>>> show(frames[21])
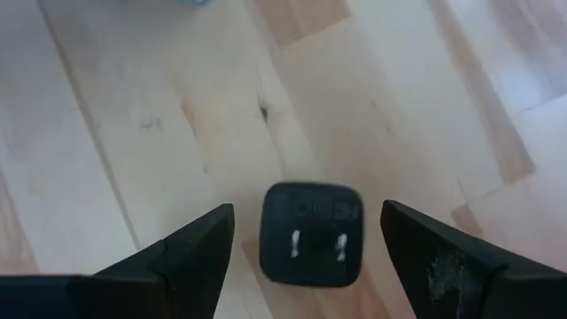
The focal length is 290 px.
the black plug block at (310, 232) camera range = 3 inches
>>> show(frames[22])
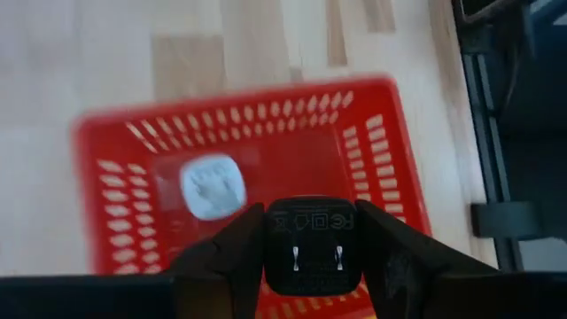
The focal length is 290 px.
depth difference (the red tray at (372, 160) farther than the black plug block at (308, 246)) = 3 inches
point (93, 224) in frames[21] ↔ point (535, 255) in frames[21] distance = 8 inches
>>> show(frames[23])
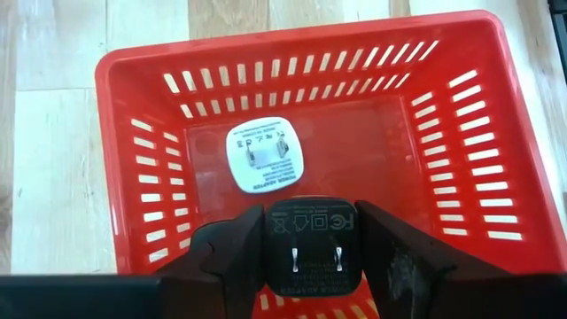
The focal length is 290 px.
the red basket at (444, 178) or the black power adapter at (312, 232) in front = The black power adapter
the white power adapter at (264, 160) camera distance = 5 inches
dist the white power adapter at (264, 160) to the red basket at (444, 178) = 4 inches
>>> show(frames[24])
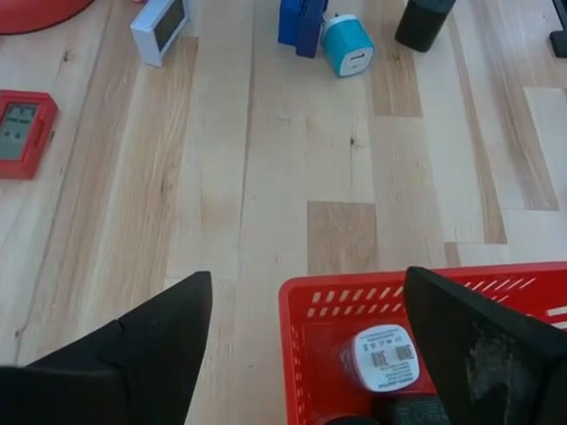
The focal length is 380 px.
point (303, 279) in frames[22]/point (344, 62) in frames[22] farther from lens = Point (344, 62) in frames[22]
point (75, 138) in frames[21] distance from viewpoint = 5 inches
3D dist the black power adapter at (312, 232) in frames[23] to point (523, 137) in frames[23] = 4 inches
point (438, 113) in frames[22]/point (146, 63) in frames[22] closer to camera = Point (146, 63) in frames[22]
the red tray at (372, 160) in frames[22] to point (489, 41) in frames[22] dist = 6 inches
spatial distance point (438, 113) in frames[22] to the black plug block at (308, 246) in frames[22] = 7 inches
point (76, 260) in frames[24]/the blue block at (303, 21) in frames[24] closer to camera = Point (76, 260) in frames[24]
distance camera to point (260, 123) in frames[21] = 5 inches
